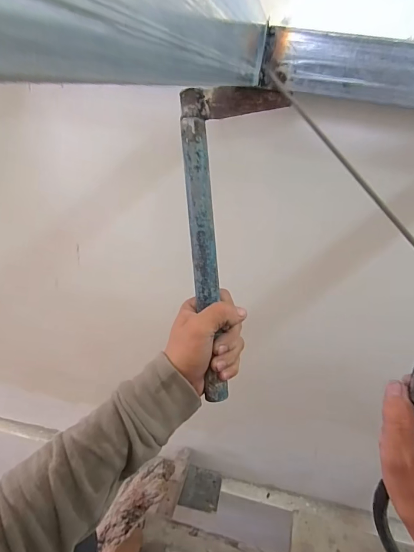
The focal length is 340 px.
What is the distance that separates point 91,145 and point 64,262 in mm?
234

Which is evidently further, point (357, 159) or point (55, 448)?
point (357, 159)

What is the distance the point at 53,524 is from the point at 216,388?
185 mm

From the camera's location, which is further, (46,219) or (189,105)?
(46,219)

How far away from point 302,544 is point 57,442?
550mm

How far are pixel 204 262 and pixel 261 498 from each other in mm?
733

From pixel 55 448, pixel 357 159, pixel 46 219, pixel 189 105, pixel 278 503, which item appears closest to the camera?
pixel 55 448

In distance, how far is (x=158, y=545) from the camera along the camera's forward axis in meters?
0.63

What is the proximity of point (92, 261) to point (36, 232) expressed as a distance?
11.4 centimetres

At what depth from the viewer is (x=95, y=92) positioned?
0.50 meters

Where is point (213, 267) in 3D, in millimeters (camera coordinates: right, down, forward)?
(7, -9, 360)

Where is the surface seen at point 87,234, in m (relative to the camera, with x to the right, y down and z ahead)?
(-0.217, -0.075, 0.614)

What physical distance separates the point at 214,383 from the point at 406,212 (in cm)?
37.5

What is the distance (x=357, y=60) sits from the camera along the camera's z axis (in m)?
0.31

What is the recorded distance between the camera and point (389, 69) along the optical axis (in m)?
0.31

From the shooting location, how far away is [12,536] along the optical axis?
27.0 cm

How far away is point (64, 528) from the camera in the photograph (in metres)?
0.29

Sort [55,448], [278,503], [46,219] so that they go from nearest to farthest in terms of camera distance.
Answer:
[55,448] → [46,219] → [278,503]

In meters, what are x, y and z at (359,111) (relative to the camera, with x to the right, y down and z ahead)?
(0.205, -0.221, 0.455)

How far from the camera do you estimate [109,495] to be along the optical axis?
33.7 centimetres

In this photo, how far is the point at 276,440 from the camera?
2.605 ft

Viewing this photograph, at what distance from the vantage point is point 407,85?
1.022 feet

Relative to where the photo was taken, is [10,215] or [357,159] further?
[10,215]
